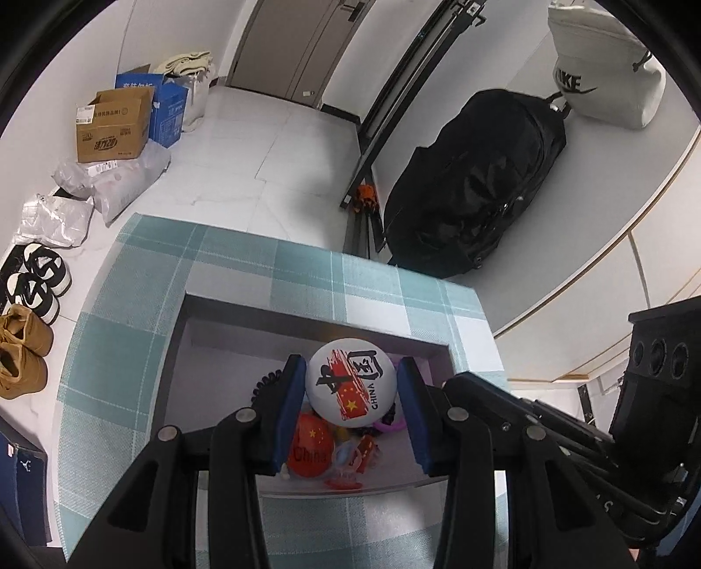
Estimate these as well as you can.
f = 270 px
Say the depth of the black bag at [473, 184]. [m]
0.38
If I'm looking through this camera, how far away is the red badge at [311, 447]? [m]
0.15
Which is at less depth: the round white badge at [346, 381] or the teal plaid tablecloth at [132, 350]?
round white badge
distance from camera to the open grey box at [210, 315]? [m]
0.14
